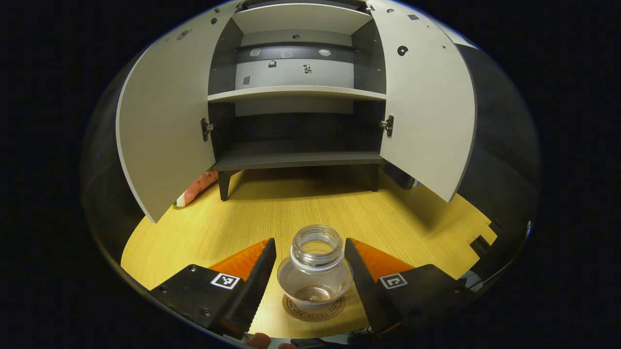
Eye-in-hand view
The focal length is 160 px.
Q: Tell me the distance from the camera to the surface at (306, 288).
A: 9 cm
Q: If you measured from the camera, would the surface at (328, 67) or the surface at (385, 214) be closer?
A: the surface at (385, 214)
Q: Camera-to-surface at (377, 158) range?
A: 36 cm
